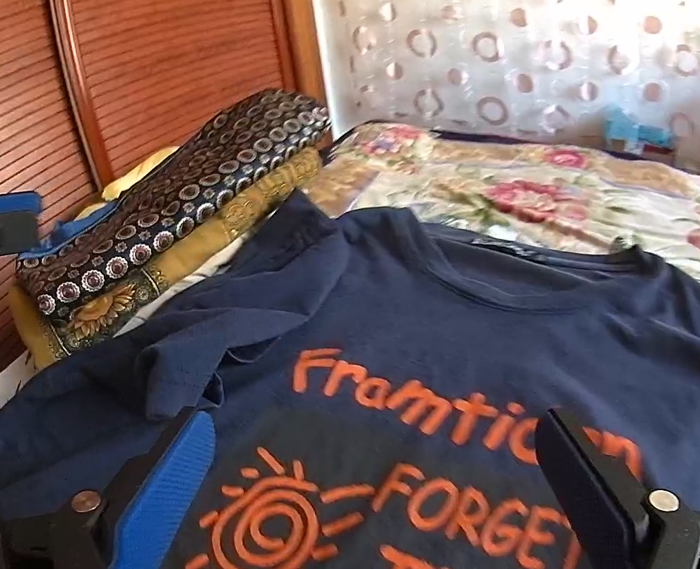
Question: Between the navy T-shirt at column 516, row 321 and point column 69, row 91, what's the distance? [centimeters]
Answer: 87.7cm

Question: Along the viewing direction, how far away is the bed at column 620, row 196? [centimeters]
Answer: 87.9cm

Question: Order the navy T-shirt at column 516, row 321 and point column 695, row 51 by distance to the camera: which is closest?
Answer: the navy T-shirt at column 516, row 321

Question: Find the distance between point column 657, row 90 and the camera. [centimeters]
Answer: 130.8cm

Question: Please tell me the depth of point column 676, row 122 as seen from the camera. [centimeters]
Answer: 132.0cm

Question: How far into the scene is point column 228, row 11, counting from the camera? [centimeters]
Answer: 93.6cm

